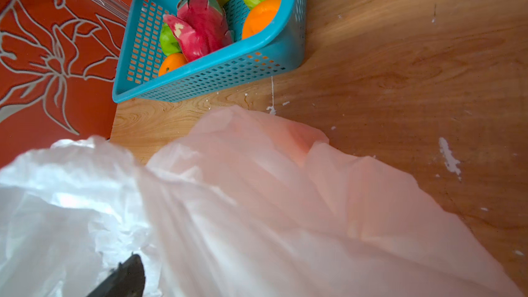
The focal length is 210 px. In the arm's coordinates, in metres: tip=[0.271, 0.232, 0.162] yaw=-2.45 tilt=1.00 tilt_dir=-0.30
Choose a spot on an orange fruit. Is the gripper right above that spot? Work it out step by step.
Orange fruit: at (262, 13)
Where the gripper would land: (338, 237)
Error right in the image: about -0.035 m
Error up in the image: about 0.231 m
Image right, in the arm's axes = (cos(yaw), sin(yaw)) = (cos(-2.45), sin(-2.45)) = (-0.770, -0.638)
Image up, in the arm's axes = (-sin(yaw), cos(yaw)) = (0.638, -0.770)
Move = error right * image right + error up * image up = -0.035 * (-0.770, -0.638) + 0.231 * (0.638, -0.770) = (0.174, -0.156) m
Target = tip + move = (0.271, 0.232) + (0.174, -0.156) = (0.445, 0.076) m
Length of the move = sqrt(0.174^2 + (-0.156)^2) = 0.234 m
Lined up (within 0.02 m)? 0.234 >= 0.02, so no
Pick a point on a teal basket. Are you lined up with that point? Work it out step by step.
Teal basket: at (254, 60)
Where the gripper would land: (338, 237)
Error right in the image: about -0.044 m
Error up in the image: about 0.171 m
Image right, in the arm's axes = (cos(yaw), sin(yaw)) = (cos(-2.45), sin(-2.45)) = (-0.770, -0.638)
Image up, in the arm's axes = (-sin(yaw), cos(yaw)) = (0.638, -0.770)
Move = error right * image right + error up * image up = -0.044 * (-0.770, -0.638) + 0.171 * (0.638, -0.770) = (0.143, -0.104) m
Target = tip + move = (0.271, 0.232) + (0.143, -0.104) = (0.414, 0.128) m
Length of the move = sqrt(0.143^2 + (-0.104)^2) = 0.177 m
Lined up (within 0.02 m)? 0.177 >= 0.02, so no
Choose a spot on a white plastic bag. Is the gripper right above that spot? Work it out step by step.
White plastic bag: at (372, 267)
Where the gripper would land: (338, 237)
Error right in the image: about 0.040 m
Error up in the image: about -0.007 m
Image right, in the arm's axes = (cos(yaw), sin(yaw)) = (cos(-2.45), sin(-2.45)) = (-0.770, -0.638)
Image up, in the arm's axes = (-sin(yaw), cos(yaw)) = (0.638, -0.770)
Move = error right * image right + error up * image up = 0.040 * (-0.770, -0.638) + (-0.007) * (0.638, -0.770) = (-0.035, -0.020) m
Target = tip + move = (0.271, 0.232) + (-0.035, -0.020) = (0.236, 0.212) m
Length of the move = sqrt((-0.035)^2 + (-0.020)^2) = 0.040 m
Lined up (within 0.02 m)? 0.040 >= 0.02, so no
